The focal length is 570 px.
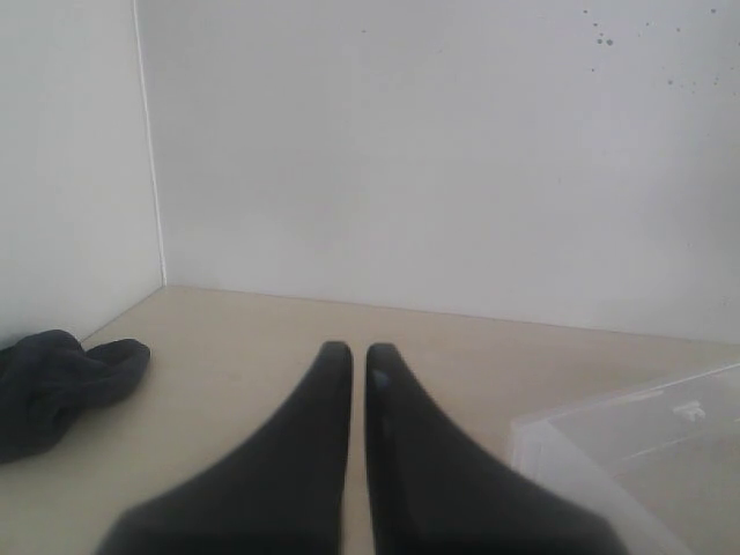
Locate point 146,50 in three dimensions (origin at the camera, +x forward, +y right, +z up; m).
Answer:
(0.696, -0.269, 0.244)

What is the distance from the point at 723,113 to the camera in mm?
574

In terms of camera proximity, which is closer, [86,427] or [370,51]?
[86,427]

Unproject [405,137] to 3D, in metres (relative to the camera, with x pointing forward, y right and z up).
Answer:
(0.654, 0.043, 0.132)

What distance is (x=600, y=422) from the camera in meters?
0.409

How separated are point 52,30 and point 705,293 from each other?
29.28 inches

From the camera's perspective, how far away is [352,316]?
2.360 ft

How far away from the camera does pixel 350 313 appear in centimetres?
72.6

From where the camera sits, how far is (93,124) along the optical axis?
635 mm

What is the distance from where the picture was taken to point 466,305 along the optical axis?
2.354 feet

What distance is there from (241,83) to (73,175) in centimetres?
21.2

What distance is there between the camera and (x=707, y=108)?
0.575 meters

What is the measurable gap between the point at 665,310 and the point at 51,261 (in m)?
0.678

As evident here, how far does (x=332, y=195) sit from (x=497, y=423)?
33.9 cm

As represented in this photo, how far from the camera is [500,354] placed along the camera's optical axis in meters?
0.627

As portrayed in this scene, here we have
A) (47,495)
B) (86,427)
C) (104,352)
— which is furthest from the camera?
(104,352)

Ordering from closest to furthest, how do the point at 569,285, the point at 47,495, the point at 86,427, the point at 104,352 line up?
the point at 47,495 → the point at 86,427 → the point at 104,352 → the point at 569,285

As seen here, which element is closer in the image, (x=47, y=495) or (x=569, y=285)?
(x=47, y=495)

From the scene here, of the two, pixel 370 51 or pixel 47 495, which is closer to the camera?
pixel 47 495

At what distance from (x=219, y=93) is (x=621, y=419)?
55.3 centimetres

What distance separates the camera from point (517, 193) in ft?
2.133

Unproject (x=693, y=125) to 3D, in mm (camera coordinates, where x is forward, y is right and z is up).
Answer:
(584, 330, 128)

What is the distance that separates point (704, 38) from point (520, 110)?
0.587ft
